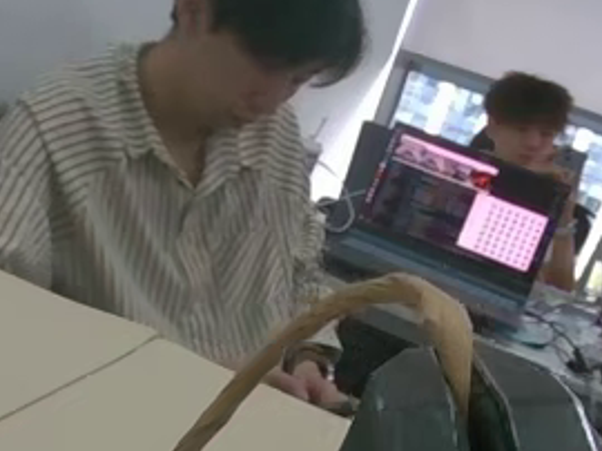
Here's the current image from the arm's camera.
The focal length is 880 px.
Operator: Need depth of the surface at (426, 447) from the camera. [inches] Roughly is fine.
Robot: 3 in
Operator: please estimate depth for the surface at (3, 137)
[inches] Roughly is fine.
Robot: 40 in
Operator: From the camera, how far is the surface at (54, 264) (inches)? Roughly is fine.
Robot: 41 in
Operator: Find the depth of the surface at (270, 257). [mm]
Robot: 1128 mm
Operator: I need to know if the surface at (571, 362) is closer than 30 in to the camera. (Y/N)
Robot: N
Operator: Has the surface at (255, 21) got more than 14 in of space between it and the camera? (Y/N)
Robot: Y
